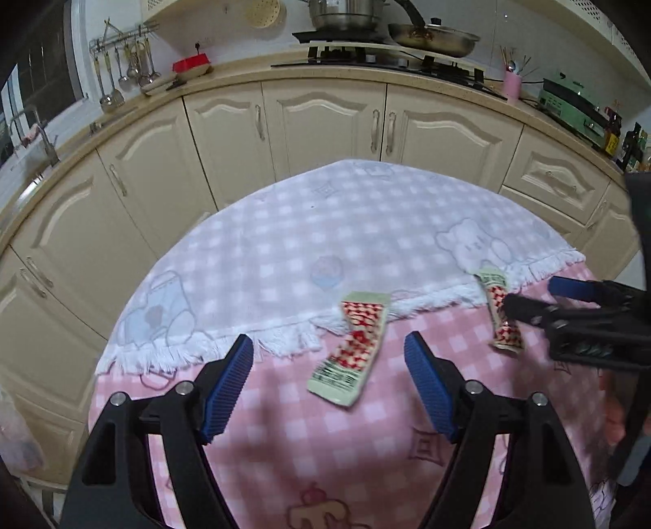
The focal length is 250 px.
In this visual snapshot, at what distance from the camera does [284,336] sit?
0.162m

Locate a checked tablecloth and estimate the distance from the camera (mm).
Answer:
(284, 243), 215 mm

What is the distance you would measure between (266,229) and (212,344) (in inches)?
4.57

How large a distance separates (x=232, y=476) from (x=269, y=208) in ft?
0.771

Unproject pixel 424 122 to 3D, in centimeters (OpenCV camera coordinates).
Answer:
(27.2, -42.3, 57.6)

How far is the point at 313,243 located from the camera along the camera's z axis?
214 mm

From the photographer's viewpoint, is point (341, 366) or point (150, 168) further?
point (150, 168)

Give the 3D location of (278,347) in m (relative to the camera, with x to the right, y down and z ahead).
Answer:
(-0.033, 0.049, 0.157)

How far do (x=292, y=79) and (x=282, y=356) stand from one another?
781 mm

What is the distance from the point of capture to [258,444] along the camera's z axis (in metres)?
0.120

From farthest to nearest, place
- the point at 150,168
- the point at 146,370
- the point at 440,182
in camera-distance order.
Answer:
the point at 150,168
the point at 440,182
the point at 146,370

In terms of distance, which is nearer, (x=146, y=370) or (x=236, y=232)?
(x=146, y=370)

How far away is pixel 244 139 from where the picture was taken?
0.813 metres

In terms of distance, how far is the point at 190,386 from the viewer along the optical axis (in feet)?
0.234

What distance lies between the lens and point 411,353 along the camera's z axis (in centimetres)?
10.9

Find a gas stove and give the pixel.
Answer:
[382,56]

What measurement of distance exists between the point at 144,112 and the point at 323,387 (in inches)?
40.55

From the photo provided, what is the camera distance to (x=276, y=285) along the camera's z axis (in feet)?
0.617

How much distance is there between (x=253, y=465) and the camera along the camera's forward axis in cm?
11.1
